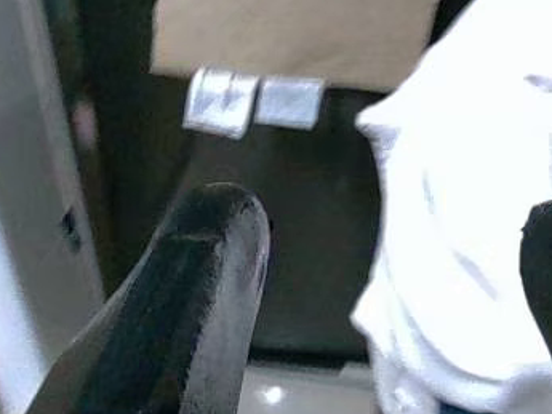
**Question:** Is the point at (245, 285) farther from the camera than the point at (224, 167), or is it the other way around?
A. the point at (224, 167)
B. the point at (245, 285)
**Answer:** A

**Question:** Estimate the distance that separates the point at (224, 167) and the point at (460, 125).
A. 195.7 cm
B. 59.6 cm
C. 108.0 cm
D. 32.9 cm
**Answer:** B

**Question:** Quick one: depth of the point at (148, 301)?
A. 3.4 cm
B. 7.0 cm
C. 14.7 cm
**Answer:** B

**Question:** Find the depth of the point at (415, 8).
A. 36.2 cm
B. 69.3 cm
**Answer:** B

**Question:** What depth does the camera see the point at (440, 406) at?
A. 14.7 cm
B. 50.9 cm
C. 94.8 cm
D. 27.3 cm
**Answer:** D

**Question:** How far does the point at (405, 365) lie from the point of view of this shot?
A. 28.6 cm
B. 14.1 cm
**Answer:** A

